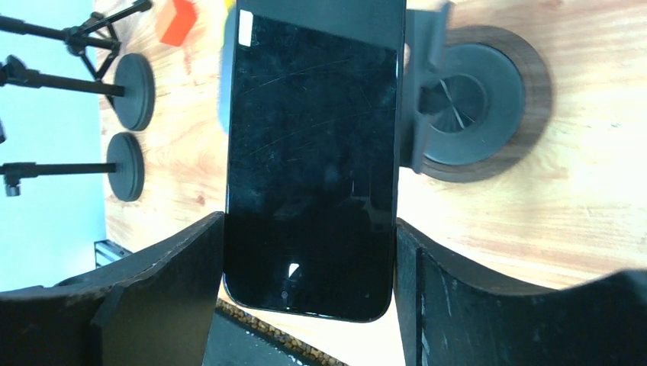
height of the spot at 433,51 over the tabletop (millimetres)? 73
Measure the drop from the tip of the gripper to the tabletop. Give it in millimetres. 105
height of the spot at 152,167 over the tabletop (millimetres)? 0
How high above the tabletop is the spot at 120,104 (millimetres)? 20
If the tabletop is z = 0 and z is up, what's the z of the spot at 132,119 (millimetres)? 17
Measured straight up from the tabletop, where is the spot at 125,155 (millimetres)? 17
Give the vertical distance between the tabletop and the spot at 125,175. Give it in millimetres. 17
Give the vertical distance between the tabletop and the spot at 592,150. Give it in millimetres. 0
